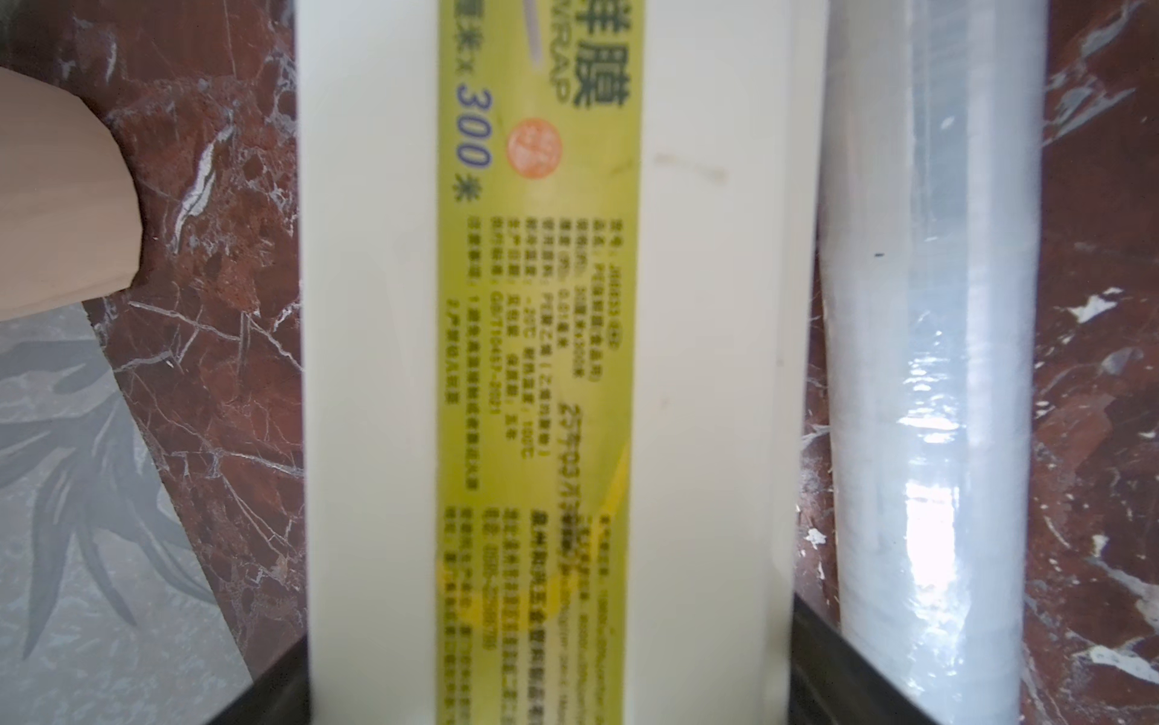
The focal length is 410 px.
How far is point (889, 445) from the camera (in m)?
0.161
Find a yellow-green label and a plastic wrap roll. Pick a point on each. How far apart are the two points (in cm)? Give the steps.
Yellow-green label: pixel (541, 86), depth ≈ 6.3 cm
Plastic wrap roll: pixel (931, 152), depth ≈ 13.5 cm
Gap across the image ≈ 12.8 cm
Depth gap = 13.5 - 6.3 = 7.2 cm
Straight-line distance = √(gap across the image² + depth gap²) = √(12.8² + 7.2²) = 14.7 cm
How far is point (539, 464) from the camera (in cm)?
6.7
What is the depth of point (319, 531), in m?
0.068
